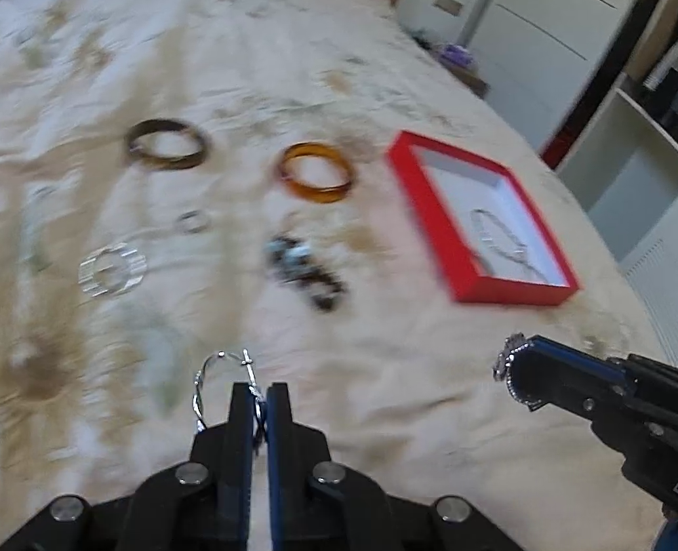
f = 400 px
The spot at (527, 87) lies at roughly 159.2 centimetres from the camera.
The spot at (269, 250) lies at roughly 30.2 centimetres from the camera.
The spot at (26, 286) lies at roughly 18.9 centimetres from the camera.
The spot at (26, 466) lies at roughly 13.7 centimetres from the camera.
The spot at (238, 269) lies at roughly 27.8 centimetres from the camera.
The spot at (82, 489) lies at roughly 14.5 centimetres from the camera.
